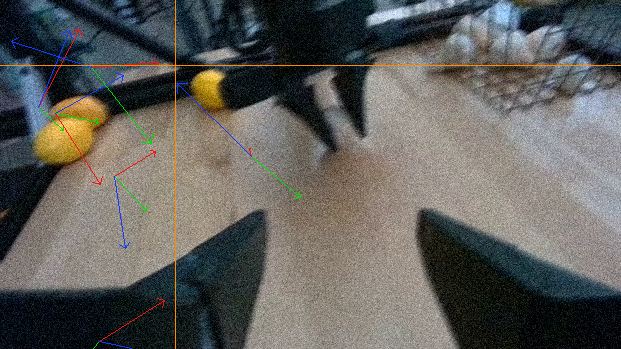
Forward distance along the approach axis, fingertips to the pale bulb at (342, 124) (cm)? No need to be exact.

23 centimeters

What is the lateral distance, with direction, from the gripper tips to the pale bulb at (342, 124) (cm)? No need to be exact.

Right by 2 centimeters

